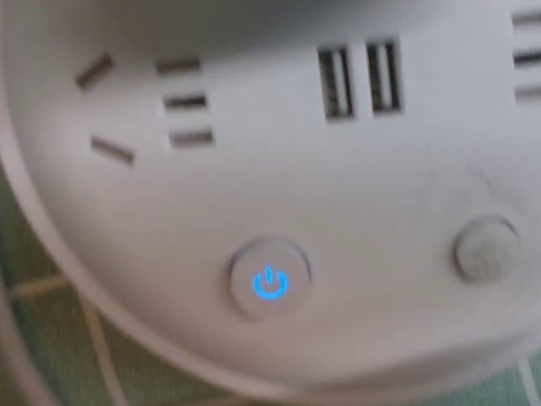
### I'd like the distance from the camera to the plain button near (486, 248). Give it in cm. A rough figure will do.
15 centimeters

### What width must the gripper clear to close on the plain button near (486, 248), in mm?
13 millimeters

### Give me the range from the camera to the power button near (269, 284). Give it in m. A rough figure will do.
0.14 meters

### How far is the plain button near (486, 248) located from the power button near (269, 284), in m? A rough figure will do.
0.04 meters

